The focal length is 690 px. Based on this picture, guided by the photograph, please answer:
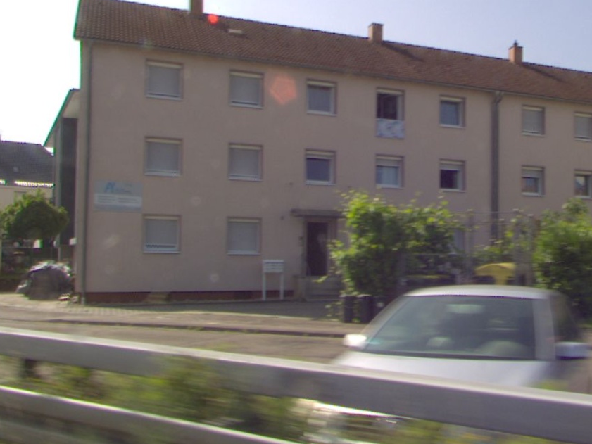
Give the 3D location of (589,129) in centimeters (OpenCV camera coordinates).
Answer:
(1367, -418, 3061)

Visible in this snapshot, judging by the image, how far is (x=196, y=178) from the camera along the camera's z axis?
85.0 ft

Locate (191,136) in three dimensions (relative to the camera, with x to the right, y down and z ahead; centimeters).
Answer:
(-362, -295, 2591)

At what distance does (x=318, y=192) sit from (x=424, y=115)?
219 inches

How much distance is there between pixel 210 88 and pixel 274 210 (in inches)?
189

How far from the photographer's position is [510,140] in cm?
2926

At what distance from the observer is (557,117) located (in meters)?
29.9

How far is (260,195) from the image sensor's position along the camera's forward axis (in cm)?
2644

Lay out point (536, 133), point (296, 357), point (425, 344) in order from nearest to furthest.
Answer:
point (425, 344), point (296, 357), point (536, 133)

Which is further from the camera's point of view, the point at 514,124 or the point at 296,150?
the point at 514,124

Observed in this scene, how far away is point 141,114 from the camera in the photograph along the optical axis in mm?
25529

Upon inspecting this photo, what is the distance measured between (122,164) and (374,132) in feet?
30.8

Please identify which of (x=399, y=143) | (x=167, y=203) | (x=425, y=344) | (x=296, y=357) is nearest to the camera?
(x=425, y=344)

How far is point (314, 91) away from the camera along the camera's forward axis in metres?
27.6

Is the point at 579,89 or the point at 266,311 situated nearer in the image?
the point at 266,311

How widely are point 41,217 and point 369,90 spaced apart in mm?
21832

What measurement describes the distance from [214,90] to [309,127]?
369 cm

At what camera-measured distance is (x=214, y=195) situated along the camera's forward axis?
26.0 meters

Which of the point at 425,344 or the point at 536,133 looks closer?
the point at 425,344

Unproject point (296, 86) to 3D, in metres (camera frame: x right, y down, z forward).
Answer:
(0.09, -4.99, 26.96)

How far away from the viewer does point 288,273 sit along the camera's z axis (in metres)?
26.5

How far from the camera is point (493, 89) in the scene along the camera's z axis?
29048 millimetres

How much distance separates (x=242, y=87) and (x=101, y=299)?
880 centimetres
